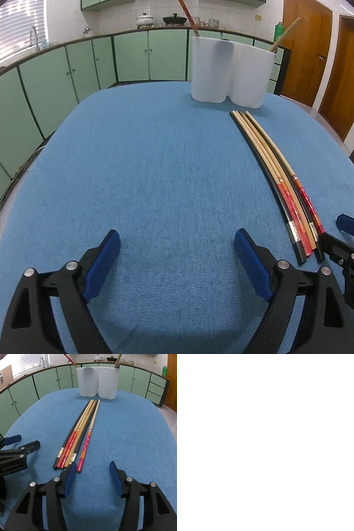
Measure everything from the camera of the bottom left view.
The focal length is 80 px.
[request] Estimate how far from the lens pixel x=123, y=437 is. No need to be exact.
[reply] 16 cm.
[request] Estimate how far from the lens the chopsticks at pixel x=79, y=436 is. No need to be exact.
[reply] 16 cm.
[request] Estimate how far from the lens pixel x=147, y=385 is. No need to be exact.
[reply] 115 cm.
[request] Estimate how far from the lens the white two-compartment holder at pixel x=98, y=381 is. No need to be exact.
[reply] 24 cm.
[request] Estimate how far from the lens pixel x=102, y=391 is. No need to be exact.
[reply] 26 cm.
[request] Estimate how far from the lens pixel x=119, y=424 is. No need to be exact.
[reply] 18 cm.
